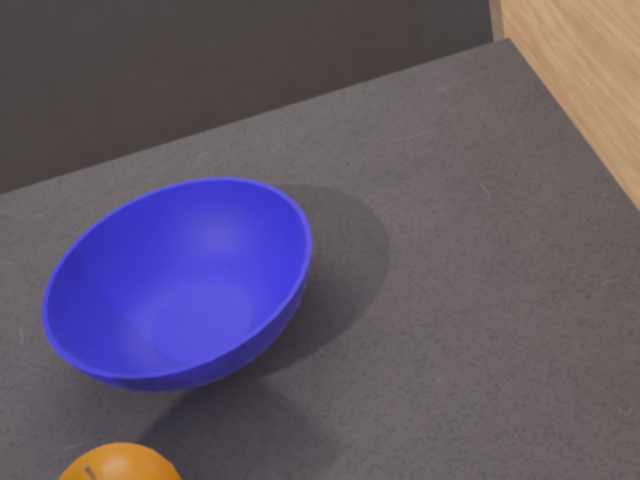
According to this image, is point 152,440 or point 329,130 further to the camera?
point 329,130

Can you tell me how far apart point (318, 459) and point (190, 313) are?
0.478ft

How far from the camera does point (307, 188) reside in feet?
2.17

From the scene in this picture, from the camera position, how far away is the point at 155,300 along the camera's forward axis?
60.2 cm

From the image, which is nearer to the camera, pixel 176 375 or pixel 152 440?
pixel 176 375

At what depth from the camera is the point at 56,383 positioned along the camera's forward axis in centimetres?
57.5

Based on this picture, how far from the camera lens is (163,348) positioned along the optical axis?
570 mm

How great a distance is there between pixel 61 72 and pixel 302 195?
0.29 meters

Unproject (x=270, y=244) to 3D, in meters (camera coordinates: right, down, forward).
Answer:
(-0.032, 0.003, 0.592)

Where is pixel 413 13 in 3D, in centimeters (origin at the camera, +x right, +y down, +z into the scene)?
(8.6, -20.8, 84.7)

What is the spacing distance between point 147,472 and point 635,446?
236mm

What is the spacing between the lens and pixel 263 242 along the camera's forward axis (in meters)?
0.60

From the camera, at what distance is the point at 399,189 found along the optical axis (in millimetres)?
636

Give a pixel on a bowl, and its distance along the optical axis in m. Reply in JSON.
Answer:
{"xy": [180, 284], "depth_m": 0.608}

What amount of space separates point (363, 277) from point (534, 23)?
235mm

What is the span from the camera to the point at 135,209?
1.991 ft

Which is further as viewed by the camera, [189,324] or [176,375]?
[189,324]

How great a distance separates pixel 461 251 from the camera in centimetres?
57.8
